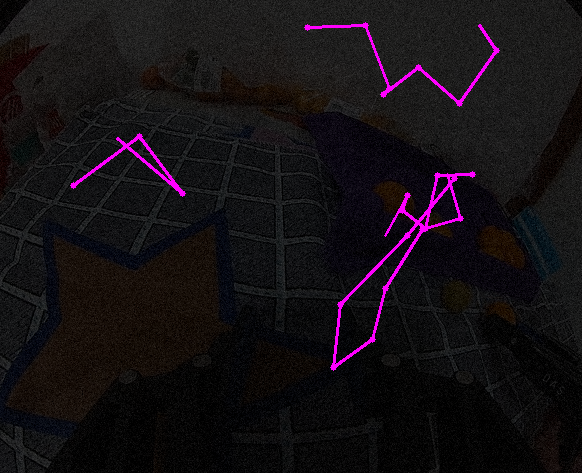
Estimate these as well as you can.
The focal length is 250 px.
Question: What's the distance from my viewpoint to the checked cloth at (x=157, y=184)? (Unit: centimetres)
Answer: About 16.5 cm

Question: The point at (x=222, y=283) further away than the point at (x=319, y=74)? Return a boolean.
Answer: False

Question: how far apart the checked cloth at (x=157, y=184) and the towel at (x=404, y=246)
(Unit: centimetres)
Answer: About 18.7 cm

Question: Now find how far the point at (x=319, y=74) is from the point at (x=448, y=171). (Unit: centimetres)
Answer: About 25.6 cm

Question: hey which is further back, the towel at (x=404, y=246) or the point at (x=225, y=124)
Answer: The point at (x=225, y=124)

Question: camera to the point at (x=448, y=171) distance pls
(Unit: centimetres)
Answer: About 34.2 cm

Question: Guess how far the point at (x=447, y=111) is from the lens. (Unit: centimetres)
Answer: About 34.0 cm

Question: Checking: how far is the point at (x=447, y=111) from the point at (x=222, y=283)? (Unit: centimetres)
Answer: About 44.5 cm

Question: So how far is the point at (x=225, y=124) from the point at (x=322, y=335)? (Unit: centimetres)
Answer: About 23.4 cm

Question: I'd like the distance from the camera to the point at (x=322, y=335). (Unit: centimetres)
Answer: About 12.5 cm

